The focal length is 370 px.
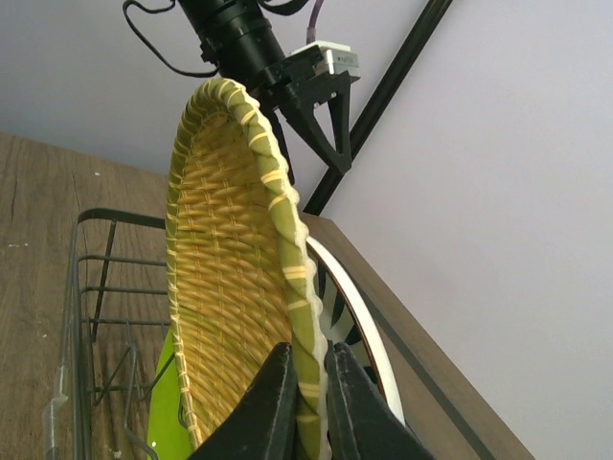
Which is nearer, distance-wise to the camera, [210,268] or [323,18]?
[210,268]

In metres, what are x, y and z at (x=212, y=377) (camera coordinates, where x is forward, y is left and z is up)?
(0.188, 0.047, -0.074)

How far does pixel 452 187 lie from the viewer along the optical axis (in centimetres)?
65.2

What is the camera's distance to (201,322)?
0.644ft

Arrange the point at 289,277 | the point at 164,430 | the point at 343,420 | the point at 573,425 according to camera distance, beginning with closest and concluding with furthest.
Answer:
1. the point at 343,420
2. the point at 289,277
3. the point at 164,430
4. the point at 573,425

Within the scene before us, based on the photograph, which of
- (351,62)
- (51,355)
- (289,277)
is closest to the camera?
(289,277)

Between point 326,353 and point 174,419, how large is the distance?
0.183 meters

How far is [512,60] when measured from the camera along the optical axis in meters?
0.607

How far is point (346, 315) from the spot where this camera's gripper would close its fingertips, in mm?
108

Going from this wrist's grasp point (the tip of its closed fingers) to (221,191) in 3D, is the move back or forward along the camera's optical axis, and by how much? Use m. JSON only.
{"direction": "forward", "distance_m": 0.076}

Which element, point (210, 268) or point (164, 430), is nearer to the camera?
point (210, 268)

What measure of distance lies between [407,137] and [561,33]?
28.5 centimetres

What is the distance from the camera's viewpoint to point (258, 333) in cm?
15.9

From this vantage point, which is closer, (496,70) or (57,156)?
(57,156)

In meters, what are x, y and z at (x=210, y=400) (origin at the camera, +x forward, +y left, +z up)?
(0.188, 0.048, -0.086)

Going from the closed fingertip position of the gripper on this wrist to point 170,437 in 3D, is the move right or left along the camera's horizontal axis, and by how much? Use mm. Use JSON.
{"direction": "left", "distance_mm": 83}

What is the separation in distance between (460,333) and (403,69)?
0.525 meters

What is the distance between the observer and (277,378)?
2.88 inches

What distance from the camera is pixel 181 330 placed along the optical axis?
210 millimetres

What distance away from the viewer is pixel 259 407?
63 mm

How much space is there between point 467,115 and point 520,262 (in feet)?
0.892

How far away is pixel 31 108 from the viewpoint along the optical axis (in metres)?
0.538

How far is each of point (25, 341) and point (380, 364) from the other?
0.267 m

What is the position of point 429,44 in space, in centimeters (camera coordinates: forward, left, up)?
(74.1, -25.0, 37.0)

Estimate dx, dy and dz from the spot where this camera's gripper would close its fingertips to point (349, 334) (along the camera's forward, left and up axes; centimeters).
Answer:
(10.5, -2.2, -2.2)

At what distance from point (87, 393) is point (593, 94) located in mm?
680

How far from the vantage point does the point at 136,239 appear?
1.463 ft
